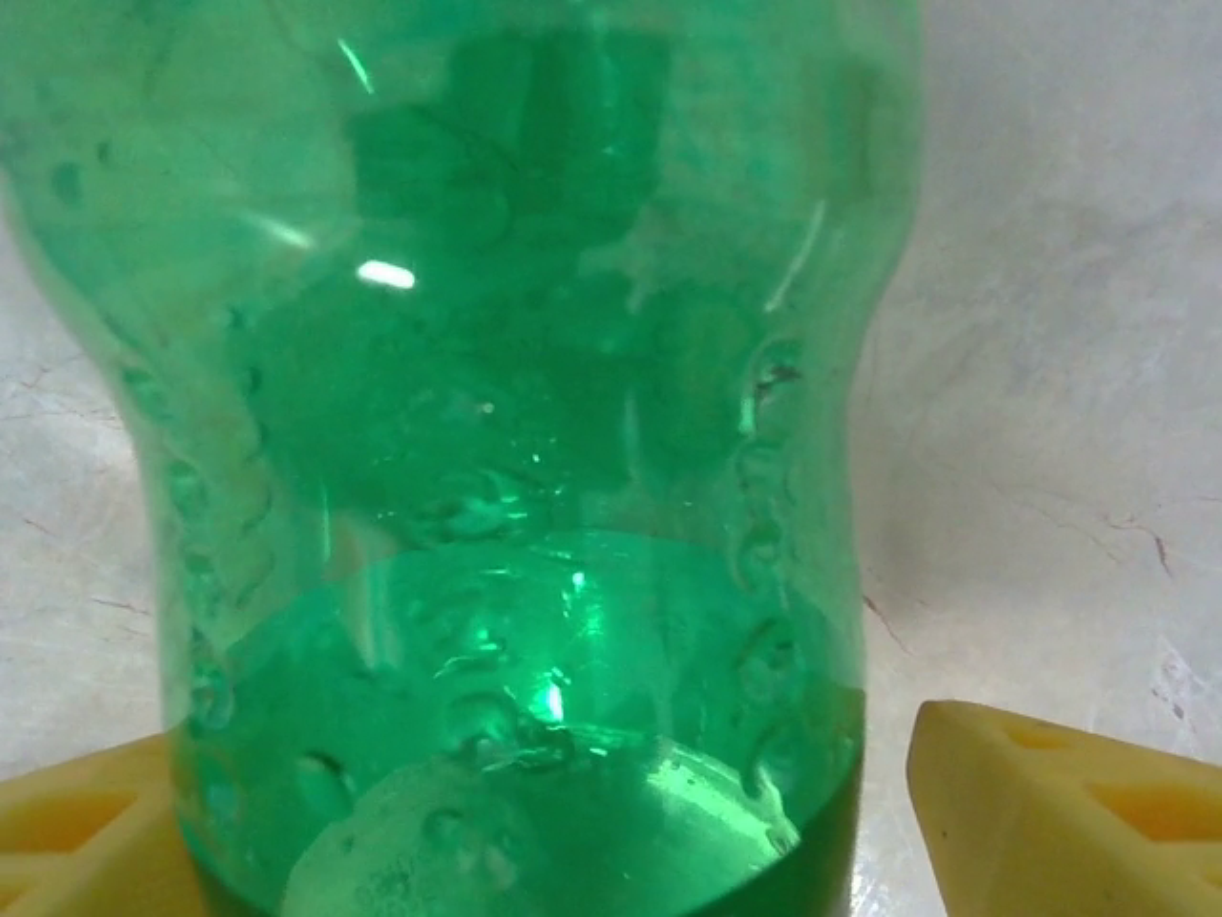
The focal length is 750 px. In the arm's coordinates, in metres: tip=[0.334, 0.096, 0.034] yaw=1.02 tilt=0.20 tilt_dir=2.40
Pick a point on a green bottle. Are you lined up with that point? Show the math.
Green bottle: at (468, 304)
Spot straight below the gripper: (601, 675)
Error right in the picture ≈ -0.014 m
Error up in the picture ≈ 0.054 m
Picture right, in the arm's axes = (cos(yaw), sin(yaw)) = (cos(1.02), sin(1.02)) = (0.523, 0.852)
Picture up, in the arm's axes = (-sin(yaw), cos(yaw)) = (-0.852, 0.523)
Move = error right · picture right + error up · picture up = -0.014 · (0.523, 0.852) + 0.054 · (-0.852, 0.523) = (-0.053, 0.016) m
Target = tip + move = (0.334, 0.096) + (-0.053, 0.016) = (0.281, 0.112) m
Distance to move = √((-0.053)² + 0.016²) = 0.055 m
Lined up (within 0.02 m)? 0.055 ≥ 0.02, so no
